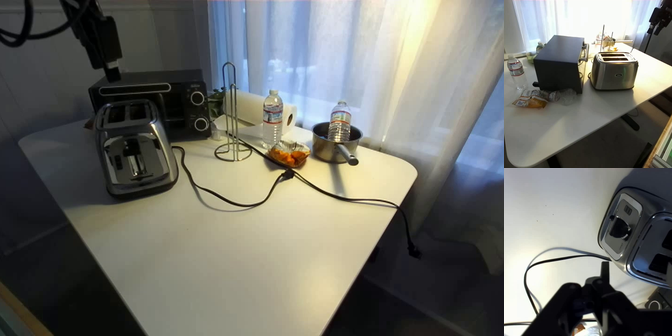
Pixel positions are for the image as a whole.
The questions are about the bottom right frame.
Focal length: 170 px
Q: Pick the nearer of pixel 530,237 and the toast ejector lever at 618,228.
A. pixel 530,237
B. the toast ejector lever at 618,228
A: B
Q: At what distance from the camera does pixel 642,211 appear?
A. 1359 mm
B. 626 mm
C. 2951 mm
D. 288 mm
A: D
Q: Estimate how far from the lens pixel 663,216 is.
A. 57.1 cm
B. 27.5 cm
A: B
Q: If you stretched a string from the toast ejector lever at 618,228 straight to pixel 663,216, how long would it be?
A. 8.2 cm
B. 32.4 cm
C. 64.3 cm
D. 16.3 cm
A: A
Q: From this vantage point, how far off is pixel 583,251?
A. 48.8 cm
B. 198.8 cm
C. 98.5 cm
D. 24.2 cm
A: A
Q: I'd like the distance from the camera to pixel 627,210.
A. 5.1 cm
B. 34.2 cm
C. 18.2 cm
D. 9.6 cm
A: B
